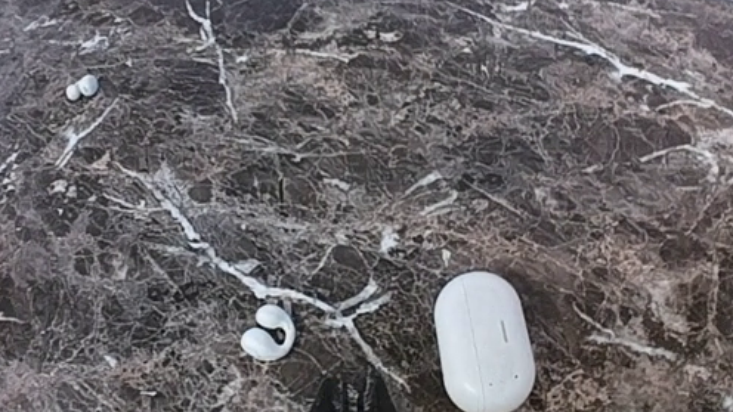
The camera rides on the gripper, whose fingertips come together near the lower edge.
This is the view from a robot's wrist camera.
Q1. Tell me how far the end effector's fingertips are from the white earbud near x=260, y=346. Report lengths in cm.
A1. 13.5 cm.

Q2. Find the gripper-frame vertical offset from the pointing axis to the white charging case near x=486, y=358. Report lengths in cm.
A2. Down by 7.5 cm.

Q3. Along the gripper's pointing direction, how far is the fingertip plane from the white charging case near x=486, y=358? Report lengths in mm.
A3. 72 mm.

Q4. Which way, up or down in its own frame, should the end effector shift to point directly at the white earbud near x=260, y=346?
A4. Down.

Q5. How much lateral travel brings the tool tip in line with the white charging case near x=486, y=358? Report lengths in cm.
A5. Right by 5.6 cm.

